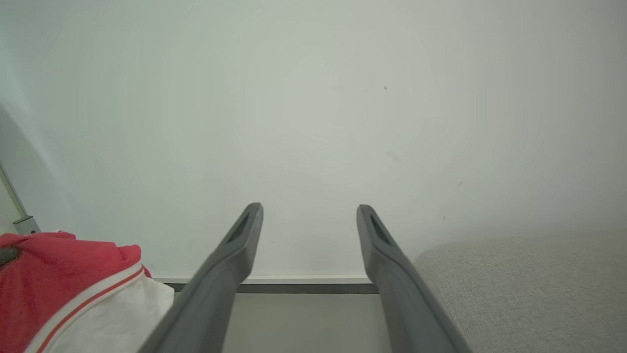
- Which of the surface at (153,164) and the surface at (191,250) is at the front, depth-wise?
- That's the surface at (153,164).
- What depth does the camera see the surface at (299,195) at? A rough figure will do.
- Roughly 653 mm.
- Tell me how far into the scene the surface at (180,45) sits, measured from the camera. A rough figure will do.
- I'd say 542 mm.
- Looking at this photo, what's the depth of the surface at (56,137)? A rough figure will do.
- Roughly 673 mm from the viewpoint.
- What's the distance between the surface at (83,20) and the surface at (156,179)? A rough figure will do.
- That's roughly 420 mm.
